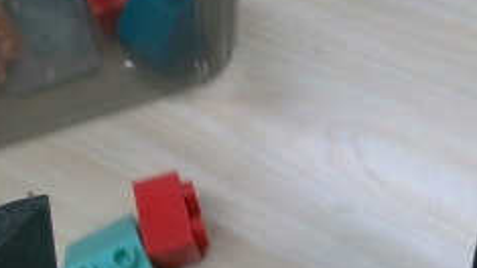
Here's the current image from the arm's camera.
With pixel columns counted from the left edge, is the teal brick @ (x=110, y=262)'s column minus the centre column positive or negative?
Answer:
negative
If you pan a magnifier downward starting at the photo's top edge, which of the teal brick @ (x=110, y=262) or the red brick @ (x=169, y=218) does it pass over first?
Answer:
the red brick
